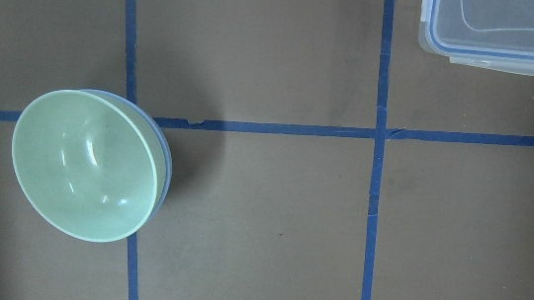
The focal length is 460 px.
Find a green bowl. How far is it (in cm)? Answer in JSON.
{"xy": [93, 157], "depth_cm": 45.0}
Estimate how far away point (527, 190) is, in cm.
46.3
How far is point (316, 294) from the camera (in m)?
0.481
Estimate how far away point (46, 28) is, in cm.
43.4
